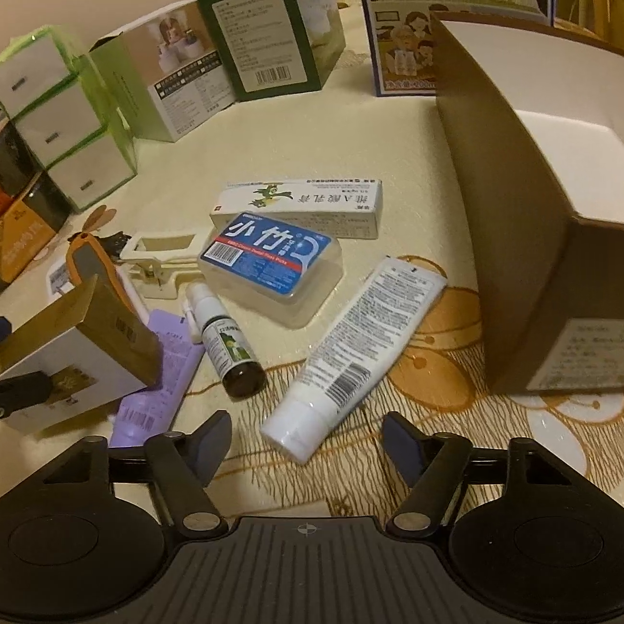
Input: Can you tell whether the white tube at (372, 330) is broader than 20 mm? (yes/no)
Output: Yes
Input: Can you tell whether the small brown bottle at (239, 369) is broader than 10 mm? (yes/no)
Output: Yes
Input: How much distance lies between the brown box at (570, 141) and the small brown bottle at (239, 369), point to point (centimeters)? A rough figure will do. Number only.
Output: 39
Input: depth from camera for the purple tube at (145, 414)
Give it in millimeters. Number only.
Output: 183
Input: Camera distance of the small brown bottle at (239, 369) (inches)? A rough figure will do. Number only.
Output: 7
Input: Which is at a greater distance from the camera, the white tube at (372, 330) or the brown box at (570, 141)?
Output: brown box
